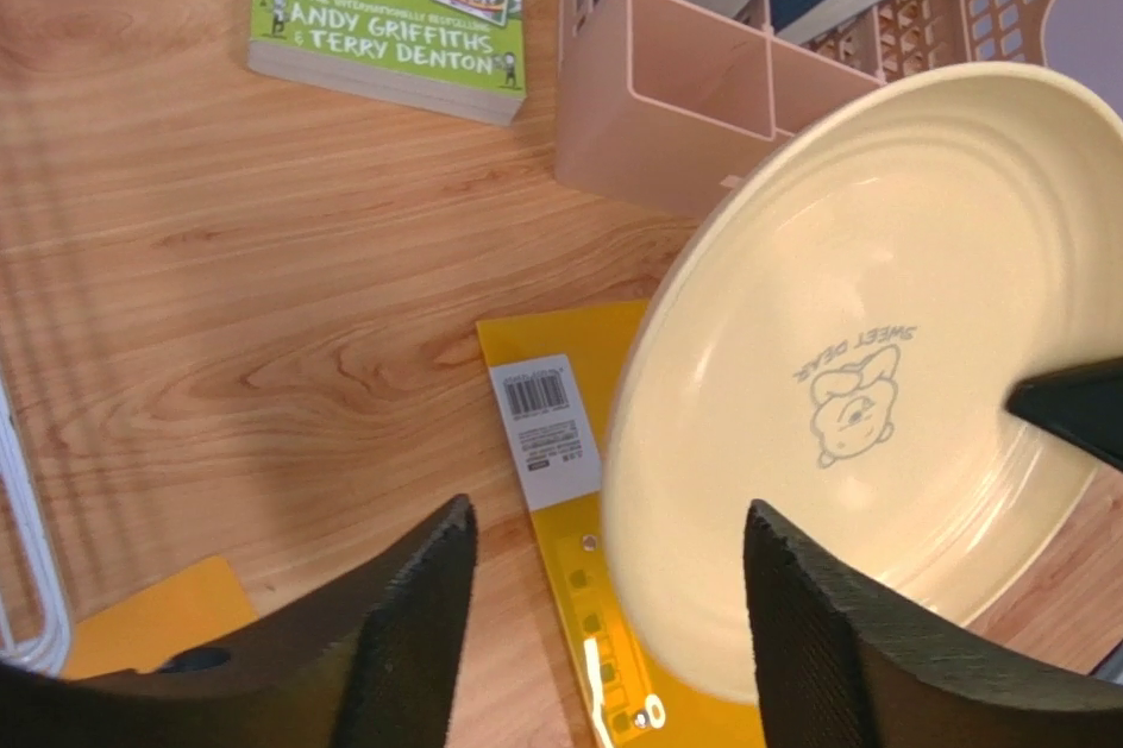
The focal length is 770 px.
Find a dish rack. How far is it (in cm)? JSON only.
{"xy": [55, 636], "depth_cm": 22.2}
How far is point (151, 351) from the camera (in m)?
0.319
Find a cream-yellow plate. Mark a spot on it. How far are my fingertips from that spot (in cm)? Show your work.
Where the fingertips would meet: at (608, 518), depth ≈ 14.9 cm
Cream-yellow plate: at (921, 262), depth ≈ 21.9 cm
Forward = object depth - fingertip depth = 21.9 - 14.9 = 7.0 cm
Right of the fingertips ≈ 8.9 cm
Down from the fingertips ≈ -6.4 cm
Straight-line distance = sqrt(forward^2 + right^2 + down^2) = sqrt(7.0^2 + 8.9^2 + (-6.4)^2) = 13.0 cm
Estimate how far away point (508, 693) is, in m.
0.357
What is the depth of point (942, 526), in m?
0.269
